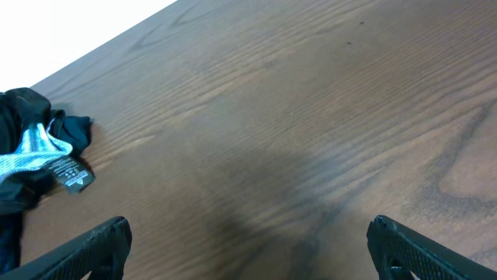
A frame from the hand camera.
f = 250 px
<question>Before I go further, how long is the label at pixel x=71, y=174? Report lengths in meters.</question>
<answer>0.049 m</answer>
